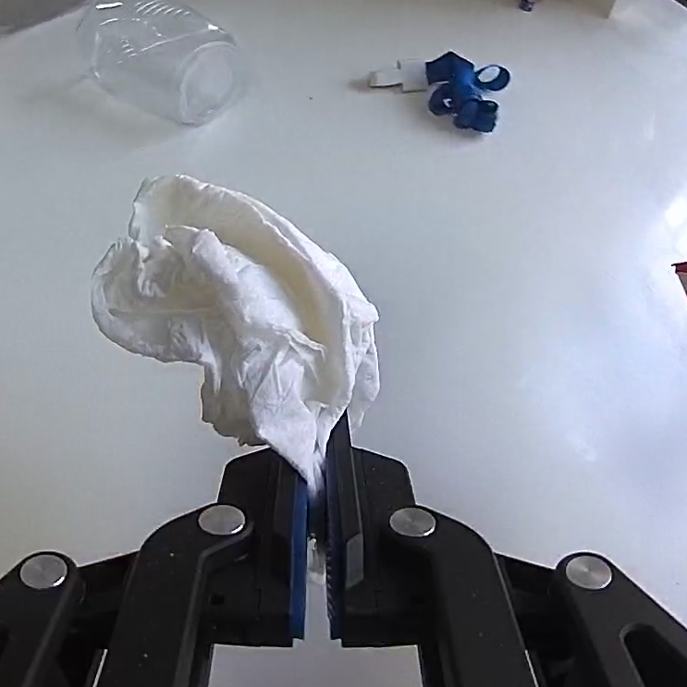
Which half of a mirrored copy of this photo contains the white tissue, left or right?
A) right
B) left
A
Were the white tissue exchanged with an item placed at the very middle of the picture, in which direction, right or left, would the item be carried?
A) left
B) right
A
